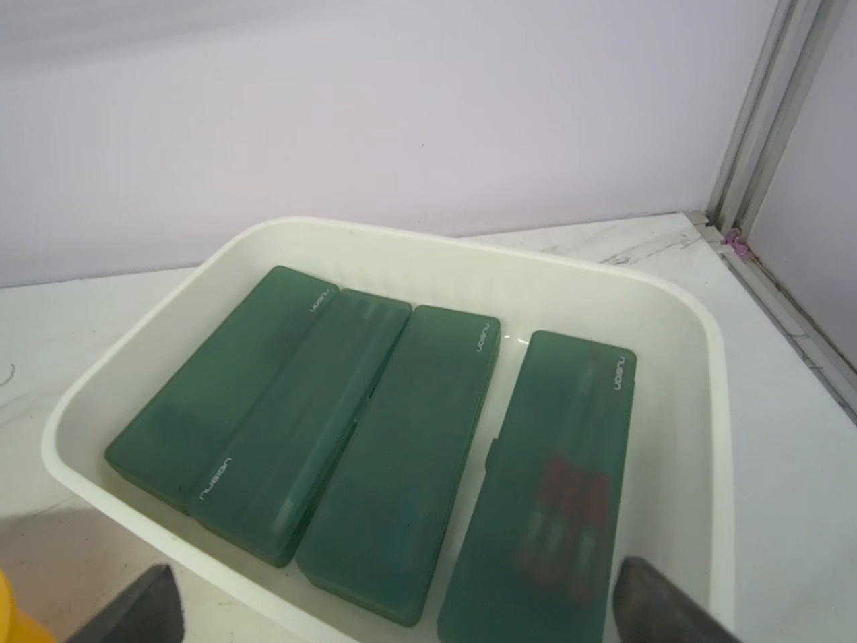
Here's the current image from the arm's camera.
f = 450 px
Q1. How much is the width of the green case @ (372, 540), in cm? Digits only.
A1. 7.0

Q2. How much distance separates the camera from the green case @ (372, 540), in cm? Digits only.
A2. 24.3

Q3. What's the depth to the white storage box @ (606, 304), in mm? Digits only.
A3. 306

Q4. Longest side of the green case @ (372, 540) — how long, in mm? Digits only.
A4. 196

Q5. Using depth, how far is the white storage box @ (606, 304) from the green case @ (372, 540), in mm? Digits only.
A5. 207

